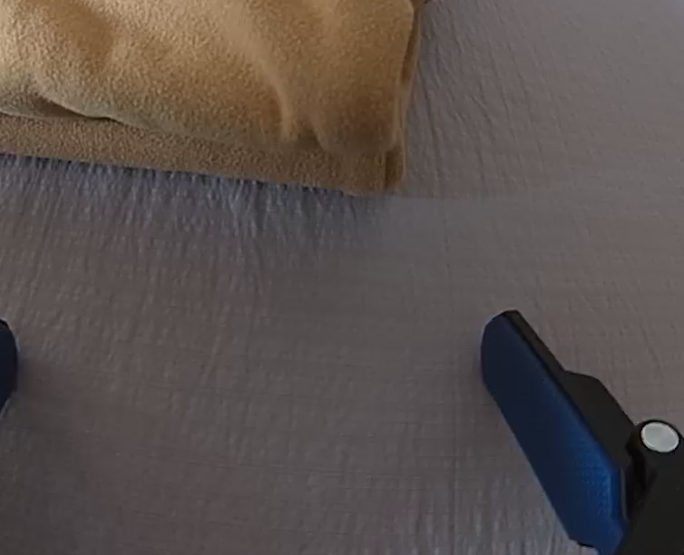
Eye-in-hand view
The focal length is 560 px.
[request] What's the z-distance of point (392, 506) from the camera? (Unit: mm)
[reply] 136 mm.
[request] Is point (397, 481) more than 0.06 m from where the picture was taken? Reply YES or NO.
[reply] YES.
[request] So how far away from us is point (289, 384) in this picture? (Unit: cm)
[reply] 14.3 cm.
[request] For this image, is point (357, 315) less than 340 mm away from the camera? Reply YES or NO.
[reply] YES.
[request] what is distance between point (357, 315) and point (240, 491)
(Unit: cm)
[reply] 5.6 cm.
